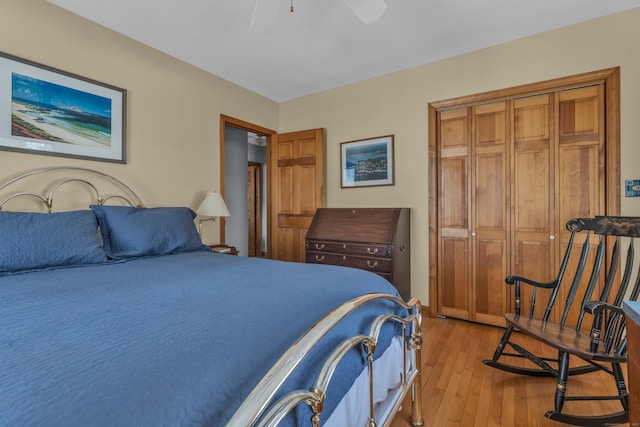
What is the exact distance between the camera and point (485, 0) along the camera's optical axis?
2.13 metres

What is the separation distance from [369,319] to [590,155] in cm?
241

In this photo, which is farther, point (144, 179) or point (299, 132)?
point (299, 132)

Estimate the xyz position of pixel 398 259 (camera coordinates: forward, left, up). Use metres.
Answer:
(2.83, -0.73, -0.43)

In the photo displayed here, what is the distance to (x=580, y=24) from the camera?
7.80ft

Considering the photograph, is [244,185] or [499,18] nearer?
[499,18]

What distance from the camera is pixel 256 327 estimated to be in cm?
85

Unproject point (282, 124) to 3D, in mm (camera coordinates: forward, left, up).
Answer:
(4086, 508, 1205)

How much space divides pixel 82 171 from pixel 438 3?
2.90 meters

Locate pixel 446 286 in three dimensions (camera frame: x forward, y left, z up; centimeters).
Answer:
(296, -124, -72)

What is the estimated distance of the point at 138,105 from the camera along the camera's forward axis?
259 cm

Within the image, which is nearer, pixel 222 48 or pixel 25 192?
pixel 25 192

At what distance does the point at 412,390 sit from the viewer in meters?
1.48

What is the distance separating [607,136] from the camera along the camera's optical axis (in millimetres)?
2285

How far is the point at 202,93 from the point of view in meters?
3.12

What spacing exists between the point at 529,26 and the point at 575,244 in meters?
1.79

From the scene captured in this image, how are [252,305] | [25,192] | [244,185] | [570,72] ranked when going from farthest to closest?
[244,185] > [570,72] > [25,192] > [252,305]

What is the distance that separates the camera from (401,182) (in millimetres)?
3193

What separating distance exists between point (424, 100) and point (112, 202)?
299cm

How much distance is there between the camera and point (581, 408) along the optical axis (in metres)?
1.59

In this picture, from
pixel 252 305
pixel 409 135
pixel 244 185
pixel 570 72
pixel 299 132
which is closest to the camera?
pixel 252 305

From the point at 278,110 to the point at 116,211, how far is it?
2.60 meters

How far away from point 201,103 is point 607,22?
11.5 feet
